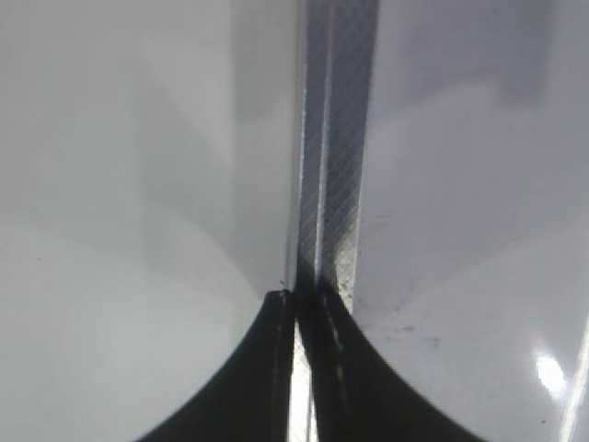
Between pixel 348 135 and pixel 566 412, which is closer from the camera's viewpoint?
pixel 348 135

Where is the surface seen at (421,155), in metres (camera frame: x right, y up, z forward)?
(0.033, 0.013, 0.119)

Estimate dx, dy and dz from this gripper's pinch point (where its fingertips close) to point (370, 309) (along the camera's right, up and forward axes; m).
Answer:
(0.019, 0.006, 0.010)

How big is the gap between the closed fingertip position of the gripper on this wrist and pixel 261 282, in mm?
19

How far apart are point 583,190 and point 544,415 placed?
7.7cm

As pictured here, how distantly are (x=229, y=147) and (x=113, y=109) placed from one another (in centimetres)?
2.9

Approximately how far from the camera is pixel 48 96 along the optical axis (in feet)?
0.36

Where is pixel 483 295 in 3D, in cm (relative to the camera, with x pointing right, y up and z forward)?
(5.5, -2.6, 13.3)

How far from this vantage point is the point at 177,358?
0.435ft

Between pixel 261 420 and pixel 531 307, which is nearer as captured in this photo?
pixel 261 420

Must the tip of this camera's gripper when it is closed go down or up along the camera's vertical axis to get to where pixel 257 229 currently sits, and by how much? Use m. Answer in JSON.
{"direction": "up", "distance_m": 0.029}

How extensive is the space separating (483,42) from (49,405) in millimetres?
156

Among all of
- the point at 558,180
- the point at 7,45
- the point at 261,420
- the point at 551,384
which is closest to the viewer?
the point at 261,420

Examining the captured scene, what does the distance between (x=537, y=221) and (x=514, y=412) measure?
0.216ft

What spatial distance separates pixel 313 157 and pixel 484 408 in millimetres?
100

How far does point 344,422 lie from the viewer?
65mm

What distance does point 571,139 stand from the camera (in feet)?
0.40

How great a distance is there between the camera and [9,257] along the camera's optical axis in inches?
4.77

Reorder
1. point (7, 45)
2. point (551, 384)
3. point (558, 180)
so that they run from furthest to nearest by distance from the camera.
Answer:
point (551, 384)
point (558, 180)
point (7, 45)

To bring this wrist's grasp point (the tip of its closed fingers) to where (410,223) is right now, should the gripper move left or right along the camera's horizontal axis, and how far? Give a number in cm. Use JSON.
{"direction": "right", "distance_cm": 2.9}

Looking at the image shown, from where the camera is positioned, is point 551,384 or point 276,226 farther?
point 551,384

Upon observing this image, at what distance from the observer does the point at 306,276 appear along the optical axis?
0.12 m

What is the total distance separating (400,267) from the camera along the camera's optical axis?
5.00 inches

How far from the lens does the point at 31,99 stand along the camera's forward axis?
0.357ft

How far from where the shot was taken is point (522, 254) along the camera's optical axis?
13.1 centimetres

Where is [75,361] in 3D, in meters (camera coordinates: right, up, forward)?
(-0.062, -0.044, 0.130)
